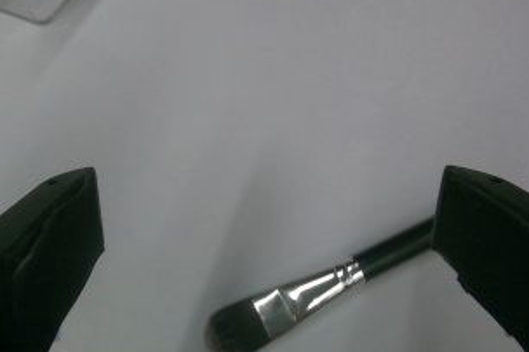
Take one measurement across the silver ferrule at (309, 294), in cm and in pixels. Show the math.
Actual size ~ 4.7 cm
Endpoints: (262, 318), (360, 269)
Size in the image = sqrt((360 - 262)**2 + (318 - 269)**2) = 110 px
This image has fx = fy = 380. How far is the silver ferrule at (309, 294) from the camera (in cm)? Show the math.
Depth = focal length * actual size / size in the image = 380 * 4.7 / 110 = 16.2 cm
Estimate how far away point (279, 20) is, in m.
0.231
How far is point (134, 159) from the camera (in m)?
0.197
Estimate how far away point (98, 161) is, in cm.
19.8
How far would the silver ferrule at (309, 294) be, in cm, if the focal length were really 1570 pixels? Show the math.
Depth = focal length * actual size / size in the image = 1570 * 4.7 / 110 = 67.1 cm
